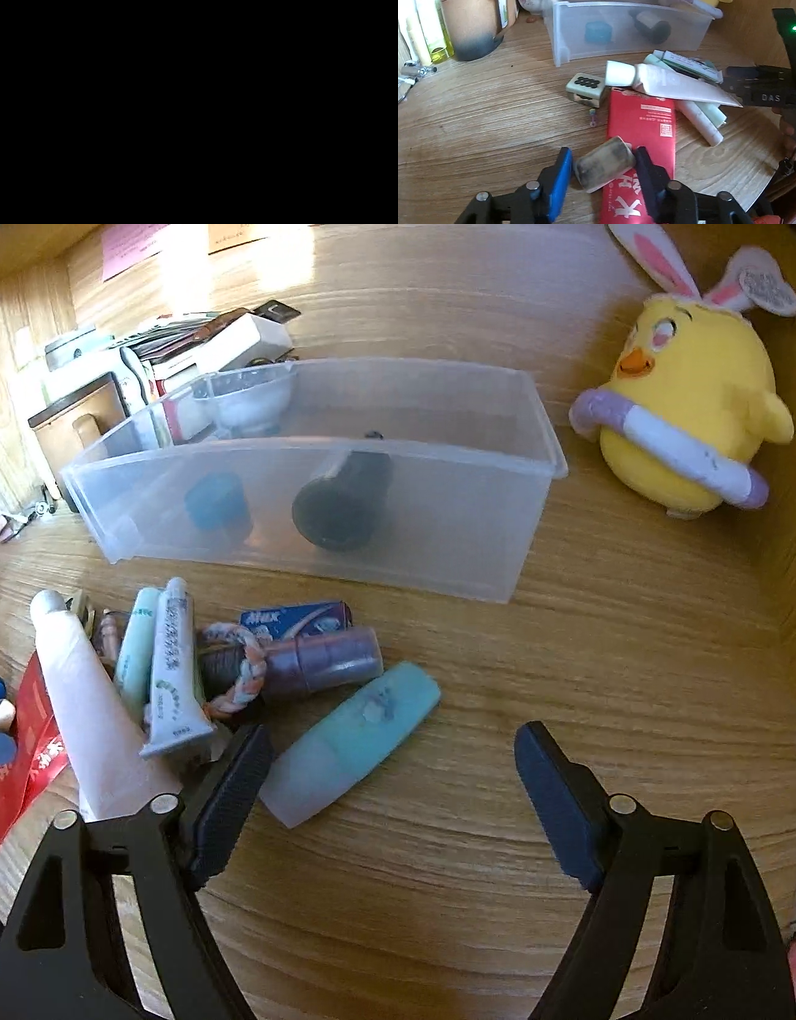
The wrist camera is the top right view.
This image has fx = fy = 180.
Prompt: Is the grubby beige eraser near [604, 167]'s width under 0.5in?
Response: No

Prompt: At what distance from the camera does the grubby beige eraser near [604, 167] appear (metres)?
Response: 0.11m

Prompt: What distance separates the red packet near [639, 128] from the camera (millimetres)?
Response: 130mm

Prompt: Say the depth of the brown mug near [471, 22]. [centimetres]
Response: 15cm

